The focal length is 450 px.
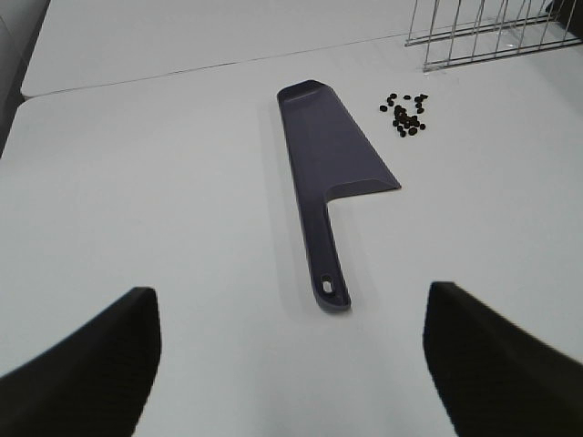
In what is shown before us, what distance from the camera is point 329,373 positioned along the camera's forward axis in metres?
0.361

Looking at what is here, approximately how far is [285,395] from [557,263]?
0.272 meters

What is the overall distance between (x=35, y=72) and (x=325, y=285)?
1.881 ft

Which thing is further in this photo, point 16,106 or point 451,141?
point 16,106

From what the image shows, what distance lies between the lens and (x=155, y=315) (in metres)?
0.119

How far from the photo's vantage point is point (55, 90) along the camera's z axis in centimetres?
65.7

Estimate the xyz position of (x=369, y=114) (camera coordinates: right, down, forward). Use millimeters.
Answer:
(101, -108, 576)

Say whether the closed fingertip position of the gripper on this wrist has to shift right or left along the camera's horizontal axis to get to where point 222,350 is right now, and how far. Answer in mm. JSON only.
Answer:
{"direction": "left", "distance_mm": 57}

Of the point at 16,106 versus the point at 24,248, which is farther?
the point at 16,106

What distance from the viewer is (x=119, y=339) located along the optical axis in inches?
3.75

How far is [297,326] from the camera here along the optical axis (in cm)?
39.0

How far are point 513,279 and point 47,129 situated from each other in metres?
0.576

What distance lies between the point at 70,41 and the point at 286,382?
0.667m

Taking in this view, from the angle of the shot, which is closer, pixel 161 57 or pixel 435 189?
pixel 435 189

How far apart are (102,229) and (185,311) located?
14.3 centimetres

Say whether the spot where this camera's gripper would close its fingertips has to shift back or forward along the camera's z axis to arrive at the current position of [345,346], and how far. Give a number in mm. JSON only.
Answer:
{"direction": "forward", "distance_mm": 255}

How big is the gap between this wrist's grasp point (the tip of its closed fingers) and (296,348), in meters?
0.273

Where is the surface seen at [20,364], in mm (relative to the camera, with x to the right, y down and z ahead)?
(-229, 141, 386)

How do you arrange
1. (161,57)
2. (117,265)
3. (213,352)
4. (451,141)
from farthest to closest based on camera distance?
(161,57)
(451,141)
(117,265)
(213,352)

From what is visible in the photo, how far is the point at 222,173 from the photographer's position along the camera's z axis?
52.2 cm

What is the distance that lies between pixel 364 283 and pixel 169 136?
315mm

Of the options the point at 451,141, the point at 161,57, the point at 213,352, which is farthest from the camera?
the point at 161,57

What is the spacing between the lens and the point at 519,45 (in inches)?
25.62

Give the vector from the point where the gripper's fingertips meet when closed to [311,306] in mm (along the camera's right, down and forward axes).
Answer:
(19, 65, 281)

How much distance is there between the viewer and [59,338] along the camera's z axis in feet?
1.311

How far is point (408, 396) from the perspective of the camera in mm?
345

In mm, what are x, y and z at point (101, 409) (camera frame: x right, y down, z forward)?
(-36, 41, 88)
